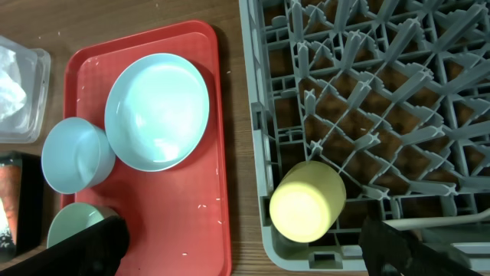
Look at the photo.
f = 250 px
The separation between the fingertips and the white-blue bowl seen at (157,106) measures thirty-five centimetres.
